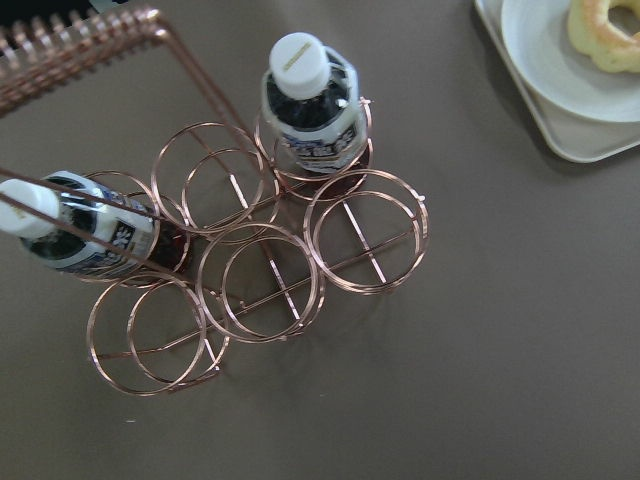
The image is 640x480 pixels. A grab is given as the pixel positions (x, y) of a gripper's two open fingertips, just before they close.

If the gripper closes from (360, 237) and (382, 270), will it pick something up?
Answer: No

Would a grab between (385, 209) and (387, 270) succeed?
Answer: No

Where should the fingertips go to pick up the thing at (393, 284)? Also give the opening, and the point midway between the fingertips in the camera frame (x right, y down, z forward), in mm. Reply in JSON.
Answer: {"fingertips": [[397, 250], [425, 281]], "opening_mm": 38, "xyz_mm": [84, 22, 429]}

